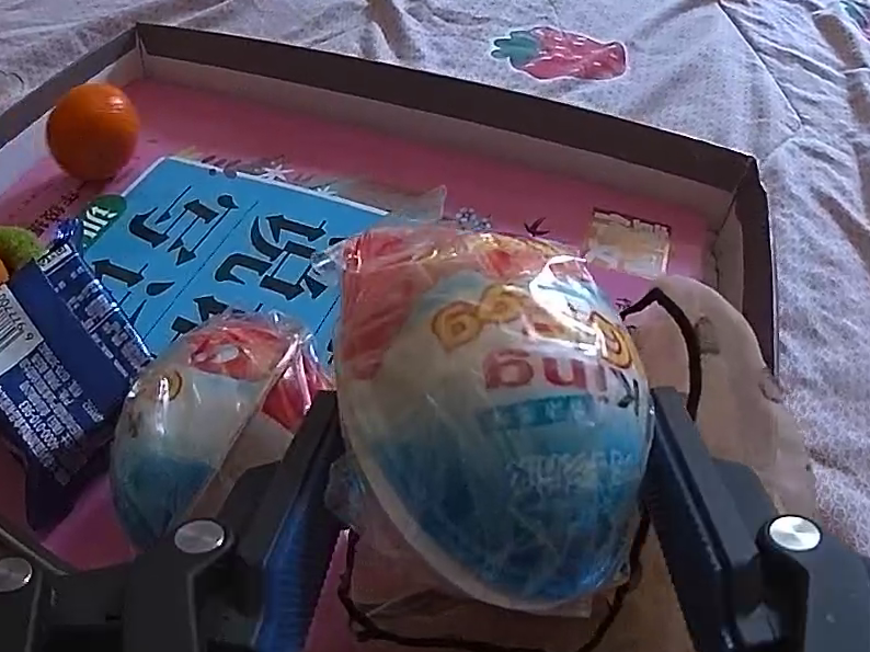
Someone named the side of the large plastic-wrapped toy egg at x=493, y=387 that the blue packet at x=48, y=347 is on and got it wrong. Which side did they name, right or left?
right
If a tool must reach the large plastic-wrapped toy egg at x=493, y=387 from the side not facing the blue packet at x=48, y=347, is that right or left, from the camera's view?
right
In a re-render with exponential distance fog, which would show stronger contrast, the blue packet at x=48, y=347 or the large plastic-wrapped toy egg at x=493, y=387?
the large plastic-wrapped toy egg
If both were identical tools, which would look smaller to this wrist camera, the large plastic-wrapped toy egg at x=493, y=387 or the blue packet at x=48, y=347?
the blue packet
